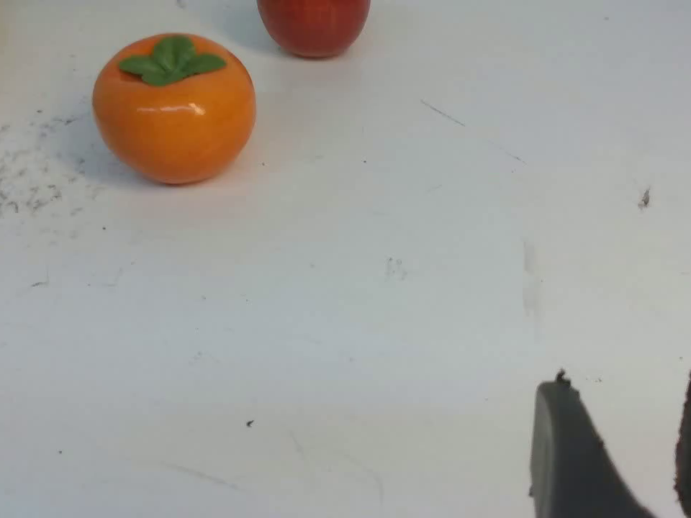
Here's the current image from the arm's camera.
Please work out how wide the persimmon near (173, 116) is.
The persimmon near (173, 116): about 8.1 cm.
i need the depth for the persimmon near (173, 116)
Approximately 32.1 cm.
